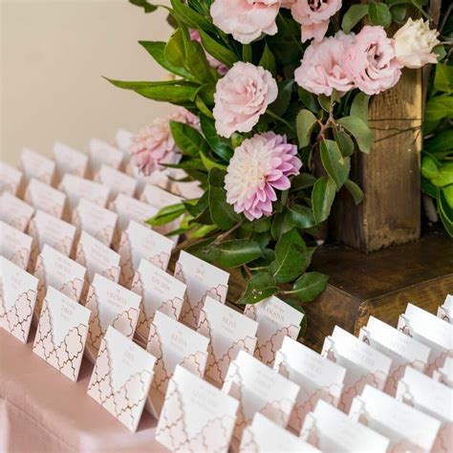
Prompt: The white folded escort card located at <121, 377> is how far from the camera?
A) 0.9 m
B) 2.6 m
C) 1.5 m
Response: C

Prompt: please estimate depth for the tented card located at <62, 333>
A) 2.3 m
B) 1.7 m
Response: B

Prompt: Does the spot at pixel <415, 153> appear deeper in the image than the spot at pixel <424, 327>?
A) No
B) Yes
Response: B

